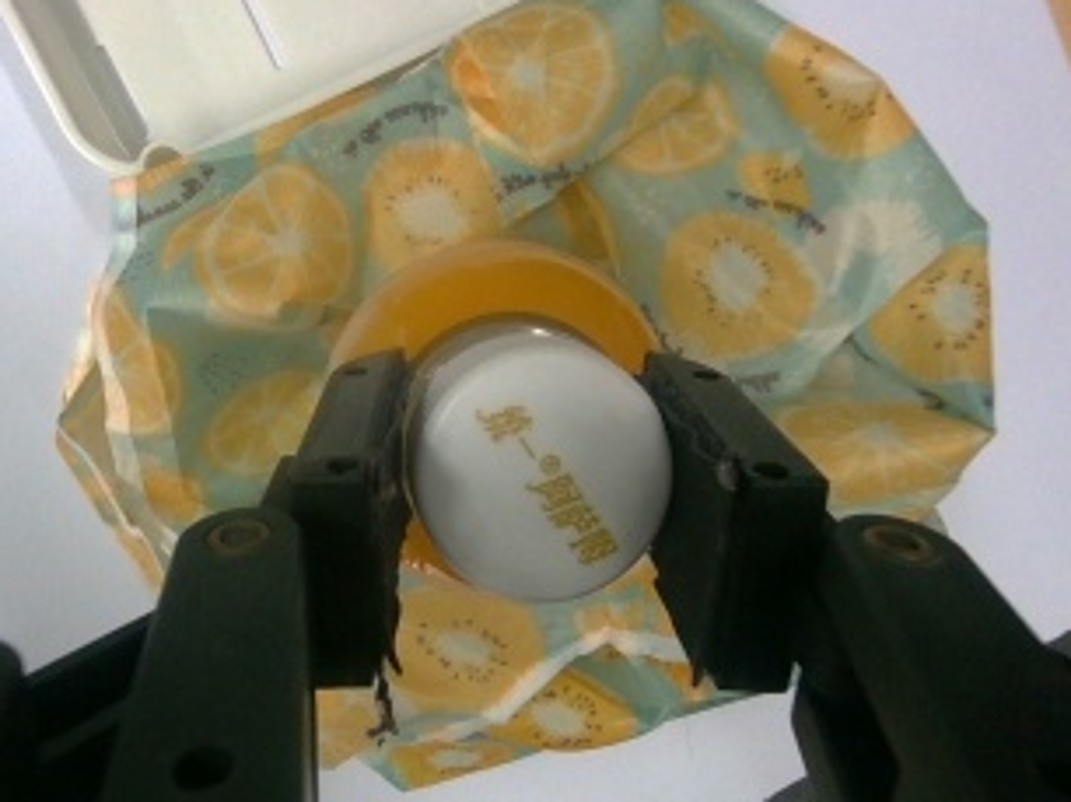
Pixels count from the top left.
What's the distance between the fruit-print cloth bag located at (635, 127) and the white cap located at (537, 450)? 175 mm
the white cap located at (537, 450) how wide 31 mm
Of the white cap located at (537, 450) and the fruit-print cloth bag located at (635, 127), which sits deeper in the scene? The fruit-print cloth bag
